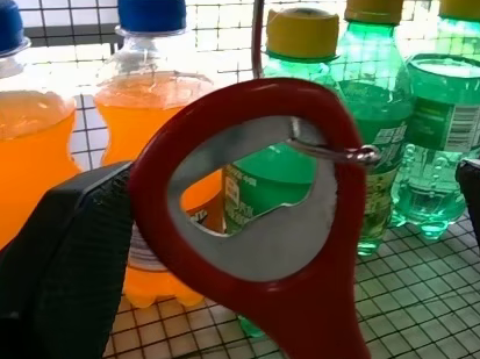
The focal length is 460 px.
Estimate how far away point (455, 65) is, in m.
0.266
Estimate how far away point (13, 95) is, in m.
0.170
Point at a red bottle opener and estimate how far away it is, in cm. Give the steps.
Pixel: (272, 248)
Edges: (147, 242), (357, 236)
Size in pixels = sqrt((357 - 147)^2 + (242 - 236)^2) = 210 px
Physical size ≈ 4.3 cm
Distance from the camera = focal length * physical size / size in pixels = 460 * 4.3 / 210 = 9.4 cm
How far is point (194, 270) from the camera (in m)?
0.092
